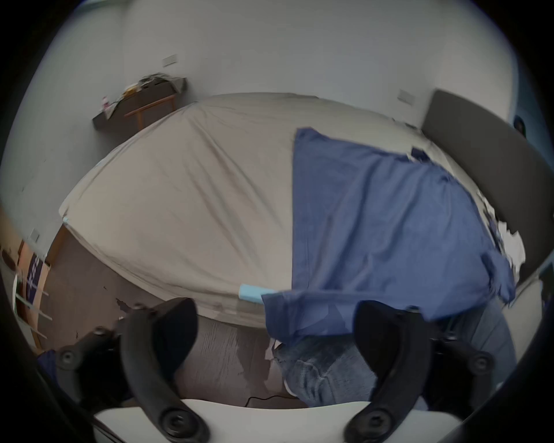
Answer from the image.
What's the camera depth reading for the spot at pixel (285, 261)?
(A) 177 millimetres
(B) 87 millimetres
=> A
Please compare the spot at pixel (364, 135) and the spot at pixel (323, 101) and say which is nearer to the camera.
(A) the spot at pixel (364, 135)
(B) the spot at pixel (323, 101)
=> A
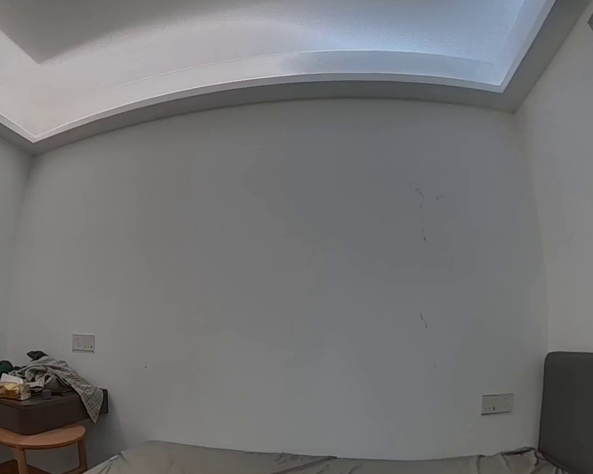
What's the camera depth reading for the spot at pixel (376, 225)?
(A) 1609 millimetres
(B) 2575 millimetres
=> A
Please compare the spot at pixel (241, 75) and the spot at pixel (360, 359) and say which is nearer to the camera.
(A) the spot at pixel (360, 359)
(B) the spot at pixel (241, 75)
=> A
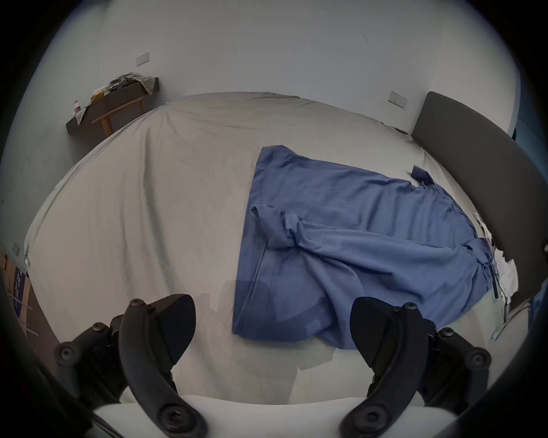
What's the camera depth reading for the spot at pixel (227, 105)?
(A) 640 millimetres
(B) 1087 millimetres
=> A
Please compare the spot at pixel (355, 311) and the spot at pixel (249, 91) and say which is nearer to the camera.
(A) the spot at pixel (249, 91)
(B) the spot at pixel (355, 311)
=> B
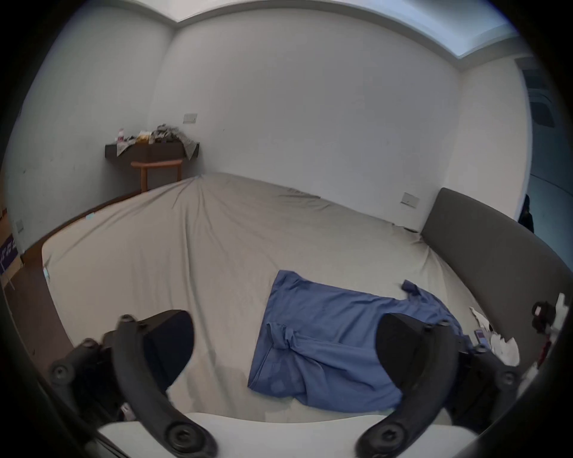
What's the camera depth reading for the spot at pixel (218, 256)?
(A) 475 millimetres
(B) 246 millimetres
=> A
Please compare the spot at pixel (186, 121) and the spot at pixel (264, 88) and say which is nearer to the camera.
(A) the spot at pixel (186, 121)
(B) the spot at pixel (264, 88)
=> B
